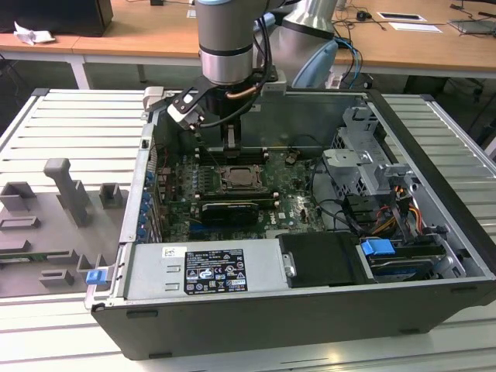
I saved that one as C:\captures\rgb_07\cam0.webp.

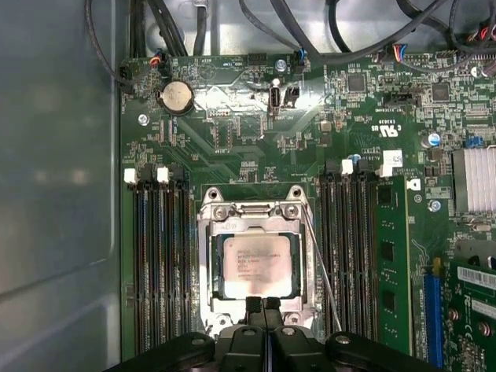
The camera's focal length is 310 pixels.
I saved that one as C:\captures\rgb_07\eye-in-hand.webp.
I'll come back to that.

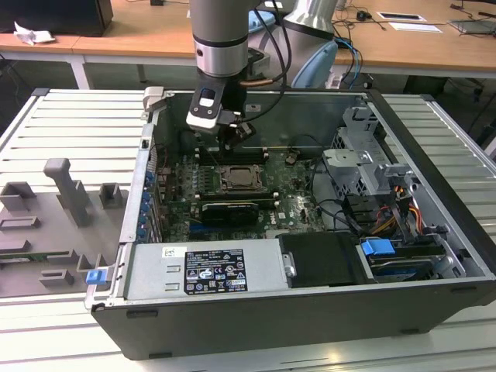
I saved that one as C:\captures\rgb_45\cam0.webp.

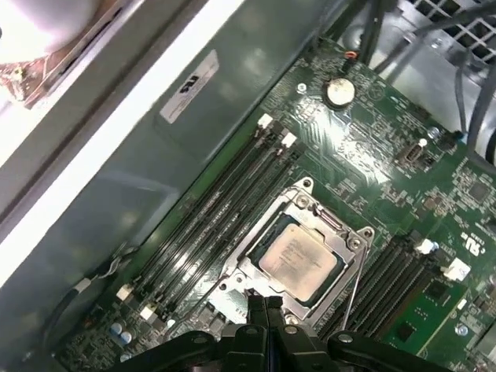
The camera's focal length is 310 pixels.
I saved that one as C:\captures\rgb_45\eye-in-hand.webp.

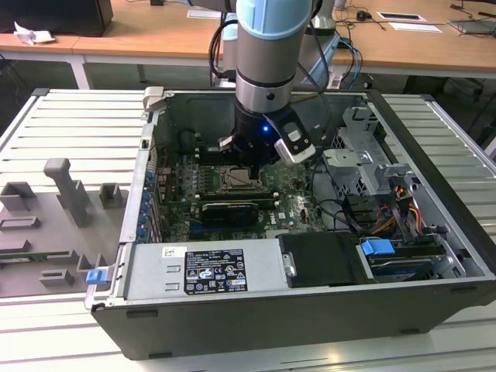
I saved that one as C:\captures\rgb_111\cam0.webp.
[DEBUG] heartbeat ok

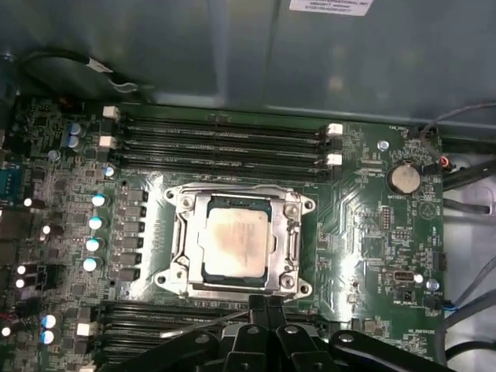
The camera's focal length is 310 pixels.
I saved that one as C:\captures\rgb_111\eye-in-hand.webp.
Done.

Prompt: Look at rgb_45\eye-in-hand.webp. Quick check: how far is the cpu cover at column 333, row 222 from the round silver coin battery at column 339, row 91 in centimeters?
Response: 9.3 cm

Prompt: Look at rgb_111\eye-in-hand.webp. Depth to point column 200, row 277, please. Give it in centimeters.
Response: 19.7 cm

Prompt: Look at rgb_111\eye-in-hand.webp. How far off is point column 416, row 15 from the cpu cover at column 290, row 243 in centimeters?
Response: 13.8 cm

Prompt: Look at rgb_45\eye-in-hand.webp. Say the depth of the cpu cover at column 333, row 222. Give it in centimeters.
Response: 21.5 cm

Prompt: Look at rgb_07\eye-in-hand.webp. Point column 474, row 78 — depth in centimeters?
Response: 21.6 cm

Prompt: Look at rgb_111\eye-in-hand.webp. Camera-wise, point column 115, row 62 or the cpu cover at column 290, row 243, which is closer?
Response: Point column 115, row 62

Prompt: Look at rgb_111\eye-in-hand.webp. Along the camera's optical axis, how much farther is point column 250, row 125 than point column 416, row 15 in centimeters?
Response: 9.7 cm

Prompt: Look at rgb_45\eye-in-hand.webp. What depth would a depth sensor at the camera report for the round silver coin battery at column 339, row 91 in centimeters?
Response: 22.3 cm

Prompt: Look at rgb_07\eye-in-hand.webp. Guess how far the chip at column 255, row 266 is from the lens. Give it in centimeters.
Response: 19.8 cm

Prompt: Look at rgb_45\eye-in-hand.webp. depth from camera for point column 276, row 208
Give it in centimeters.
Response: 22.0 cm

